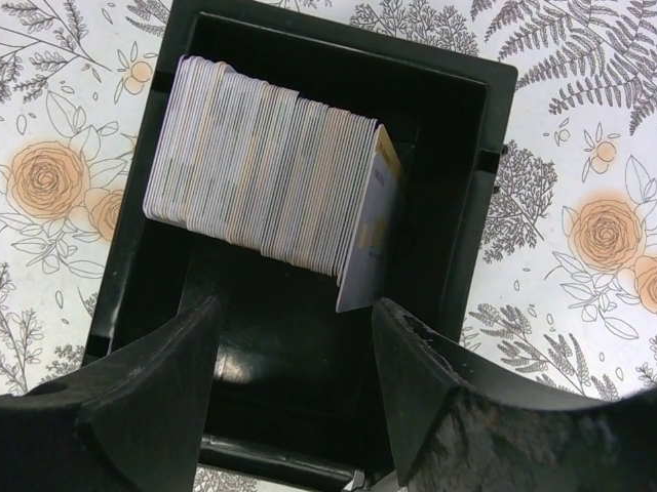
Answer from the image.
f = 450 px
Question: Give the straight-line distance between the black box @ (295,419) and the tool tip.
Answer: 0.090 metres.

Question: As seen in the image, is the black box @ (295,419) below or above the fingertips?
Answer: Below.

